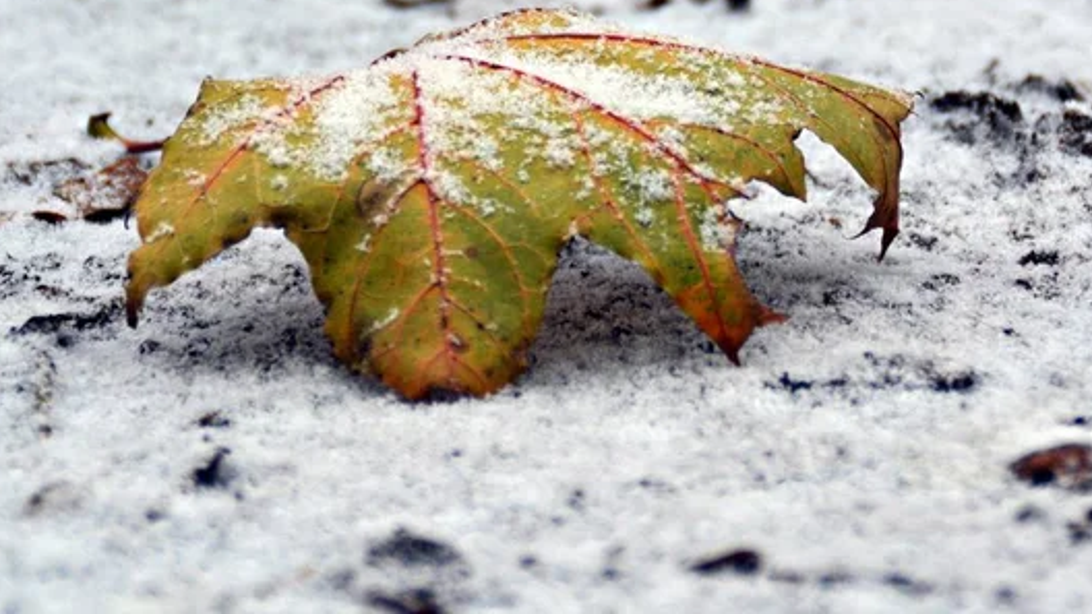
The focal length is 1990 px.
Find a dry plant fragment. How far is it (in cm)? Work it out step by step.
Pixel: (505, 185)
Endpoints: (139, 222), (896, 141)
Apparent span = √((896 - 139)² + (222 - 141)²) = 761 px
Physical span ≈ 13.0 cm
Distance from the camera = focal length · physical span / apparent span = 1990 · 13.0 / 761 = 34.0 cm
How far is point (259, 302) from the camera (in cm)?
36.5
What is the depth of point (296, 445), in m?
0.318
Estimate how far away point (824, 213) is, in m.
0.405
